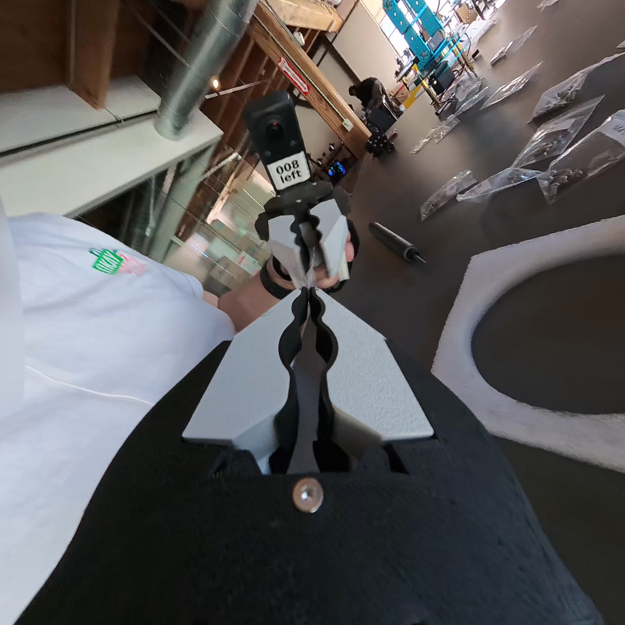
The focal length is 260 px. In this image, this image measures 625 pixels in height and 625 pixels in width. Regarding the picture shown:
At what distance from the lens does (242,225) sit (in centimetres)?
355.3

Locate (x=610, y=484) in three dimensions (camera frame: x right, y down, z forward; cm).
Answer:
(10.1, 5.8, 8.9)

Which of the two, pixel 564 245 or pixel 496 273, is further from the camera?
pixel 496 273

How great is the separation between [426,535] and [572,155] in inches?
9.87

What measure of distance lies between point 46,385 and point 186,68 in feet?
12.269

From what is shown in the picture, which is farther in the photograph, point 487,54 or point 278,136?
point 487,54

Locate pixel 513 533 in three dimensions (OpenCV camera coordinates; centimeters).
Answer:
(3.7, 4.1, 4.8)

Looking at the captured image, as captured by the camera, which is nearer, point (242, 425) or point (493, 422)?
point (242, 425)

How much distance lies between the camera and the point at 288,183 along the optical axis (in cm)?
28.3

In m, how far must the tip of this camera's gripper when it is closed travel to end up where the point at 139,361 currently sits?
0.175

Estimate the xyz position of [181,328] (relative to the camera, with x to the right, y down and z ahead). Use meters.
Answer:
(-0.138, 0.017, 0.276)

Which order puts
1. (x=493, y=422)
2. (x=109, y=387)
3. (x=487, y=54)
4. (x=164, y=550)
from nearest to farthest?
1. (x=164, y=550)
2. (x=493, y=422)
3. (x=109, y=387)
4. (x=487, y=54)

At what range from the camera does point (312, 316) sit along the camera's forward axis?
0.425 ft

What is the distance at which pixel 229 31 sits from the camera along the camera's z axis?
2.469m

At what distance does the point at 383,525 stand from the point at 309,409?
215mm

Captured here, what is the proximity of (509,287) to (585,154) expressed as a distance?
0.105 metres

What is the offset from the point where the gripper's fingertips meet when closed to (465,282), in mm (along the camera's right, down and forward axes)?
(106, -8, 25)

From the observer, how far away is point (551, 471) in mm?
102

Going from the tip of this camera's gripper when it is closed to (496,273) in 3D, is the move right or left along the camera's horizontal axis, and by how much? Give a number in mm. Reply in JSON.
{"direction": "right", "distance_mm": 116}

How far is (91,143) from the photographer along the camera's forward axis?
2.544m

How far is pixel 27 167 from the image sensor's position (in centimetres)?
209.9

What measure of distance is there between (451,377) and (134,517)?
0.477ft

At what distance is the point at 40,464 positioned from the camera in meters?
0.157

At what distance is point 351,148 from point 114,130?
2.795 metres

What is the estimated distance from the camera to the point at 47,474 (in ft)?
0.512

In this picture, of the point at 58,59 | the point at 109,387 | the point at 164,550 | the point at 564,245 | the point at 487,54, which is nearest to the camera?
the point at 164,550

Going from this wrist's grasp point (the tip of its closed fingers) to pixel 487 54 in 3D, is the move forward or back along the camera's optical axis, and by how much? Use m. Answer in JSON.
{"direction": "forward", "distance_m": 0.362}
